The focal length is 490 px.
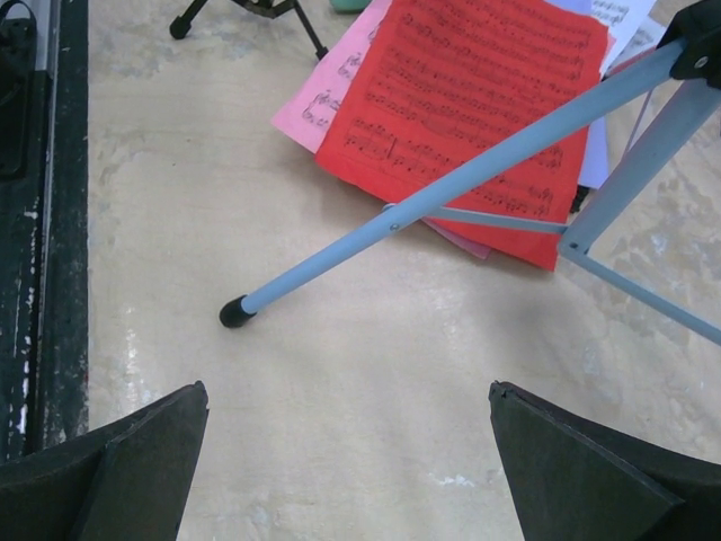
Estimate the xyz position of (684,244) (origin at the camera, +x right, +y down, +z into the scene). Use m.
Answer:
(0.274, -0.022, 0.414)

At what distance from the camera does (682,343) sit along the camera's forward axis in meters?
0.372

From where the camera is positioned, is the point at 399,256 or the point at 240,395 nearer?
the point at 240,395

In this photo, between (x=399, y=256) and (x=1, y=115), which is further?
(x=1, y=115)

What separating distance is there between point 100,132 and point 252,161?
14.5 cm

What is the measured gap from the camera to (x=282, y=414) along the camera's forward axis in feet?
1.099

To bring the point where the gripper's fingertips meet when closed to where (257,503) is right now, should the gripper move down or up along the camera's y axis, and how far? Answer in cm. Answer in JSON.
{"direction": "down", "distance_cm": 11.1}

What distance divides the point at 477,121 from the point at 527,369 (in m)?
0.213

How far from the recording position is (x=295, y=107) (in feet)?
1.307

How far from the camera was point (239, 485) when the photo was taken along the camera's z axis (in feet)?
1.027

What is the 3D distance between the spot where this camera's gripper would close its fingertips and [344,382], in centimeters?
20.6

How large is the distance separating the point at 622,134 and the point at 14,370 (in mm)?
548

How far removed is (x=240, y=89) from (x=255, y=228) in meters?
0.159

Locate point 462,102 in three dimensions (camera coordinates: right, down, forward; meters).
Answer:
(0.089, -0.147, 0.430)

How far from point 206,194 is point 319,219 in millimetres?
99

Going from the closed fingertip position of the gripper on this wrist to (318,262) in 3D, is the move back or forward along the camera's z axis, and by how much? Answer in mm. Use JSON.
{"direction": "forward", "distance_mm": 156}

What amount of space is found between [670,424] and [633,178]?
187mm

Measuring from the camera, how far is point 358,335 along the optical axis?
36.4 centimetres

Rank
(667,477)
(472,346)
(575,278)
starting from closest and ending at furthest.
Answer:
(667,477), (472,346), (575,278)

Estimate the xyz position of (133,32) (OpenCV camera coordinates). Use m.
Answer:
(-0.236, -0.247, 0.503)

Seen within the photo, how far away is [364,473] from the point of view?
32.0 centimetres

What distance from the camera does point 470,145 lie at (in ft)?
1.354

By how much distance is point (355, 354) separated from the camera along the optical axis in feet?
1.170

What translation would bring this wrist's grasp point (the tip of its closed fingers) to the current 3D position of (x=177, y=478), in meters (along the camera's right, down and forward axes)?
(-0.041, 0.013, -0.028)

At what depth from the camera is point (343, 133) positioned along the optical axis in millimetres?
392

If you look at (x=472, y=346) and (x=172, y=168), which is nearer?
(x=472, y=346)

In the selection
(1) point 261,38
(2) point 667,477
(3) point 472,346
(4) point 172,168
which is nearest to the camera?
(2) point 667,477
